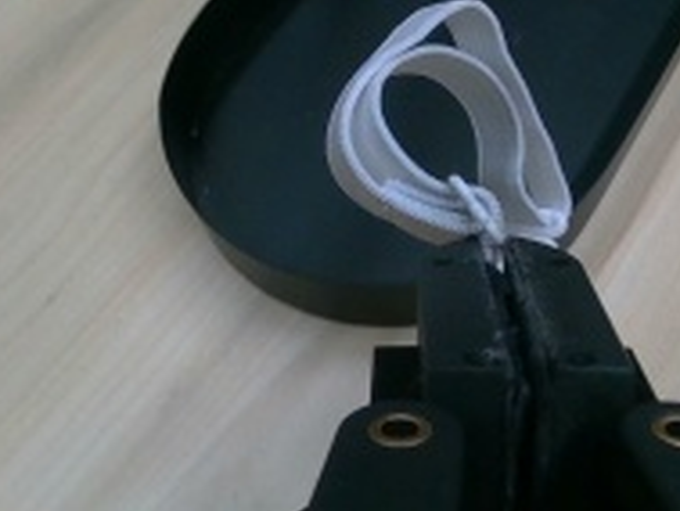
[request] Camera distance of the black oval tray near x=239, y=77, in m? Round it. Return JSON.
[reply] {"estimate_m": 0.30}
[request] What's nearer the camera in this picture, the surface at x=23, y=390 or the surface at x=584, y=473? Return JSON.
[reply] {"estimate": "surface at x=584, y=473"}
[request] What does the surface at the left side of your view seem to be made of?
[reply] It seems to be made of light-coloured wood.
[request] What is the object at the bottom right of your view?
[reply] your black gripper
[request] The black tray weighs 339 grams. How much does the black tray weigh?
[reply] 339 grams
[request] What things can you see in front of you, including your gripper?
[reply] white looped band, black tray, light wooden surface, black gripper
